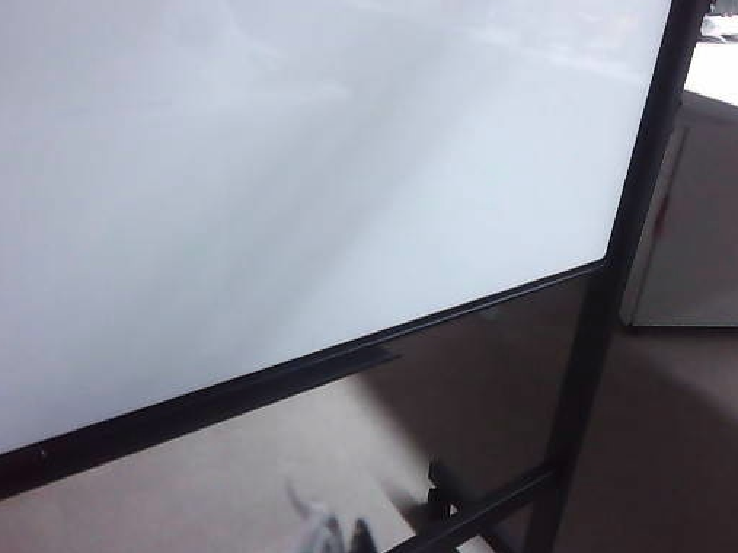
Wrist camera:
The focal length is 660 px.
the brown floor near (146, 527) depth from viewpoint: 124 centimeters
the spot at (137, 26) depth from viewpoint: 37 centimeters
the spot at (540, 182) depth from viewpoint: 62 centimeters
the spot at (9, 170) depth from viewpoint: 37 centimeters
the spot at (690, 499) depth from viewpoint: 129 centimeters
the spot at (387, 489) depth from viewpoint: 134 centimeters
